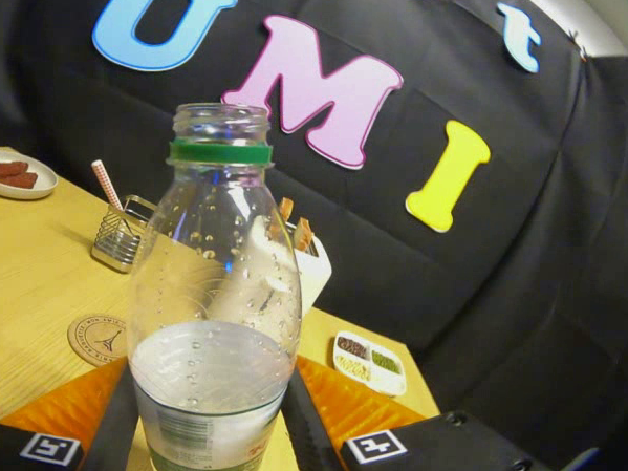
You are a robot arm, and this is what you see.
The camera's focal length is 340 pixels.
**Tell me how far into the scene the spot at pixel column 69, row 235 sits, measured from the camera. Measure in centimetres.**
44.0

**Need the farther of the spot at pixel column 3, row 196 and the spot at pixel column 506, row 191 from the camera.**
spot at pixel column 506, row 191

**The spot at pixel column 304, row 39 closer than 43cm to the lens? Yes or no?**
No.

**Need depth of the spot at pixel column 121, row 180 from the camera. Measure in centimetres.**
66.8

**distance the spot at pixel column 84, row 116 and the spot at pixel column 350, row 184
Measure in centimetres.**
63.9

